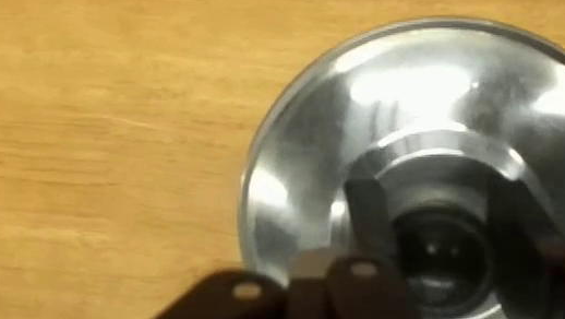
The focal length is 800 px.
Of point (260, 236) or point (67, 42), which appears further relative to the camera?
point (67, 42)

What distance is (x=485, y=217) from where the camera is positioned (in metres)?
0.16

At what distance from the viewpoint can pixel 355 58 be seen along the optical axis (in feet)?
0.58

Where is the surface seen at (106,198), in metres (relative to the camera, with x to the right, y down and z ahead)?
(-0.095, 0.021, 0.437)

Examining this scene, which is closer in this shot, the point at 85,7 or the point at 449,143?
the point at 449,143

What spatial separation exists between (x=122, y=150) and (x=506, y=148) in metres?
0.29

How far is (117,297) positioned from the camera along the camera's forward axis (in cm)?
45.4

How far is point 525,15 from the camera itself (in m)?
0.38

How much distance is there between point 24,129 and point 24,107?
0.040 ft

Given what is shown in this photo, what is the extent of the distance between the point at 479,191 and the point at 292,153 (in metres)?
0.04

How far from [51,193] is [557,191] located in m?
0.33

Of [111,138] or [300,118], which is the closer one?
[300,118]

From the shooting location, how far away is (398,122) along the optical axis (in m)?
0.17

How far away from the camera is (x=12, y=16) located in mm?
414

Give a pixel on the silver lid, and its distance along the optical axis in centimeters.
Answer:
(301, 156), 18.1 centimeters

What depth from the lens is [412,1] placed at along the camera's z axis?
381 mm

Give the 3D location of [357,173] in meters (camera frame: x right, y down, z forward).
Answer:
(0.016, 0.003, 0.175)

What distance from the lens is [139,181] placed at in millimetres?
431
